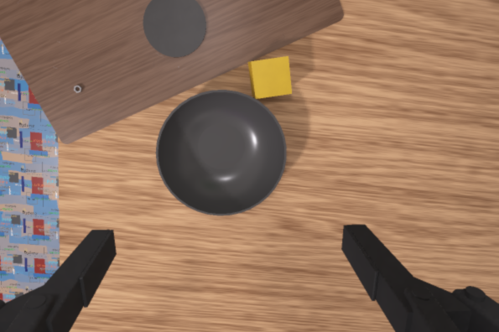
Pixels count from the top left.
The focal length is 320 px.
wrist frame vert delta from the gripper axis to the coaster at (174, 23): Up by 4.4 in.
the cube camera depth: 16.2 in.
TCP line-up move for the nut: Left by 8.4 in; up by 1.0 in.
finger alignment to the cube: Right by 2.2 in; up by 1.7 in.
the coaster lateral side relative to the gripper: Left.
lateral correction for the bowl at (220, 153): Left by 0.4 in.
